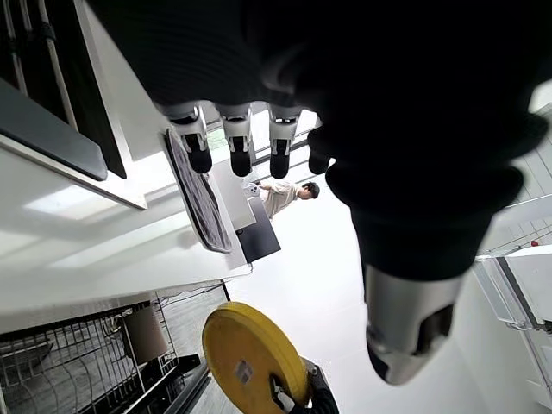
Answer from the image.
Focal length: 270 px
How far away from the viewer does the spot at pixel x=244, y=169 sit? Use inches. about 6.9 inches
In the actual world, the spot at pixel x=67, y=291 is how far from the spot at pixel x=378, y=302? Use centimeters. about 13.3 centimeters
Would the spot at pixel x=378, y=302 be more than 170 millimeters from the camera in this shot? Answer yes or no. no
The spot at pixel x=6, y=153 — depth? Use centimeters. about 12.0 centimeters
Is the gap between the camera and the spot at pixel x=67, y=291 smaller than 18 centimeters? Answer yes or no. yes
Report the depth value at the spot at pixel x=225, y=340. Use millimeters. about 447 millimeters
